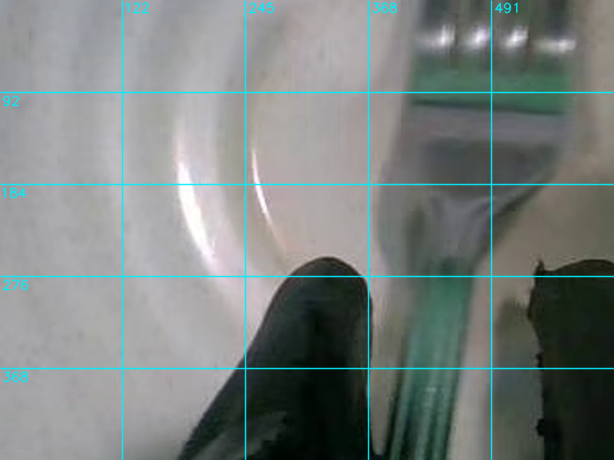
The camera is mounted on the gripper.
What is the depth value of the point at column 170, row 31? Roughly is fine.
about 131 millimeters
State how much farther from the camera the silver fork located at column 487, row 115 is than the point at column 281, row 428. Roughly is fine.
about 46 millimeters
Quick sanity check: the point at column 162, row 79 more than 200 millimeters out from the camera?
nope
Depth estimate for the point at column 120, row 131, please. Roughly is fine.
about 132 millimeters
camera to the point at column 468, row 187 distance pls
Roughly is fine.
about 112 millimeters
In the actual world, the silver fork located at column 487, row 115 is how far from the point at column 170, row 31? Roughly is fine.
about 58 millimeters
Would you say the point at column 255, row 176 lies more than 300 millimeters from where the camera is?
nope
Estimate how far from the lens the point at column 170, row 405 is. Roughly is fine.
about 121 millimeters
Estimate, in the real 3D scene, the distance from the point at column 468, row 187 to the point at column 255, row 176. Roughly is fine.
about 37 millimeters
